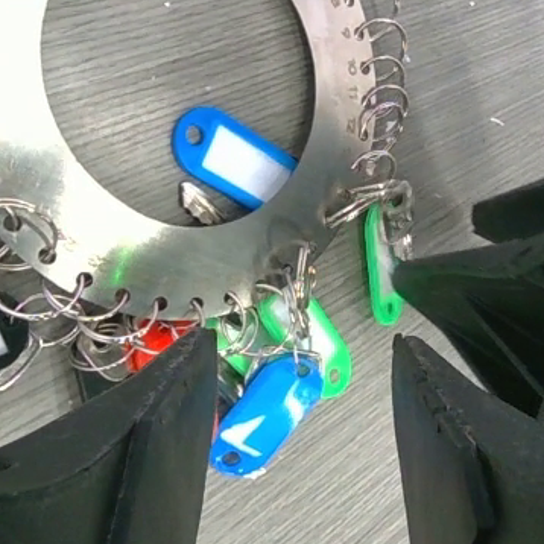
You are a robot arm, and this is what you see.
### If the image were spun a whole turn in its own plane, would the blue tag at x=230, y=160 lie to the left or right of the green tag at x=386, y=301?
left

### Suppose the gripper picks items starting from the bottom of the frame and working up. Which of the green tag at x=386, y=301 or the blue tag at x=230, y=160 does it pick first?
the green tag

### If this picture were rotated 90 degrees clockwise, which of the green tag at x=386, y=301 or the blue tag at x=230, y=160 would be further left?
the green tag

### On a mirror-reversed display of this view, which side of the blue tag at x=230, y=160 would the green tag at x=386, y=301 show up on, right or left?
left

